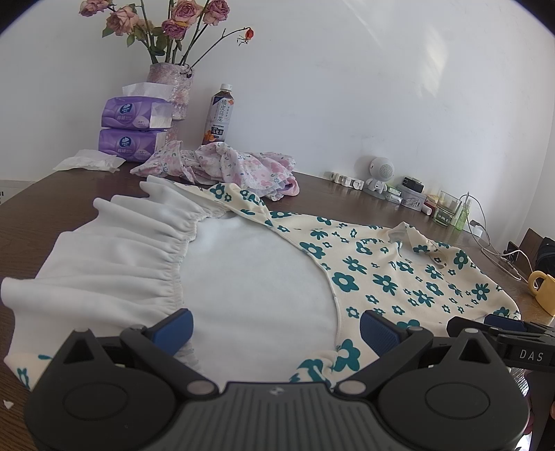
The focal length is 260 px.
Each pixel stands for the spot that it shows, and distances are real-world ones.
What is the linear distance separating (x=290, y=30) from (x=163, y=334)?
83.0 centimetres

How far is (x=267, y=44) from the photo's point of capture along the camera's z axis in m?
0.573

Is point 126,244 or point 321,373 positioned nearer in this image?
point 321,373

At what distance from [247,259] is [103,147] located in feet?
1.466

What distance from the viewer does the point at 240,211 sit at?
33.0cm

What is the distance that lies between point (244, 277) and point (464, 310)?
10.96 inches

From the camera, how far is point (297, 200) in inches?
18.98

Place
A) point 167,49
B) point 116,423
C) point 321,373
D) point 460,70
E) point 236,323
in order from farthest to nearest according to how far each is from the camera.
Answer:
1. point 460,70
2. point 167,49
3. point 236,323
4. point 321,373
5. point 116,423

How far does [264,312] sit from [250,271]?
0.175 feet

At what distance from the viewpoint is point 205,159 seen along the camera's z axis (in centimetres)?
43.2

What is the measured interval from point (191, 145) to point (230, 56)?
0.960 ft

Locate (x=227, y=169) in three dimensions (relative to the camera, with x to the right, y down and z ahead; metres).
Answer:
(-0.085, -0.136, 0.415)

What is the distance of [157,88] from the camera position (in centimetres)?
43.9

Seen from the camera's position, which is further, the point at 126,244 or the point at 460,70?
the point at 460,70

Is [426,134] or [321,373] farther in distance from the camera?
[426,134]

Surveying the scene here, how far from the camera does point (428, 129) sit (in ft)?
2.520

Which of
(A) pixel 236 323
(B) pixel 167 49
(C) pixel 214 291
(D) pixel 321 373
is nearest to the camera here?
(D) pixel 321 373

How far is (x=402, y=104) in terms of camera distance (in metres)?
0.714

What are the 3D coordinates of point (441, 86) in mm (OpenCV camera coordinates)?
(621, -622, 682)

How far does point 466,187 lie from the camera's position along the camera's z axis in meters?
0.912

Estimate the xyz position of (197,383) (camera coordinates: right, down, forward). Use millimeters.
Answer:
(-22, 37, 62)

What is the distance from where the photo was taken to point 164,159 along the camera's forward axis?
0.381 m

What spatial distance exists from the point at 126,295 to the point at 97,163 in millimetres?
385
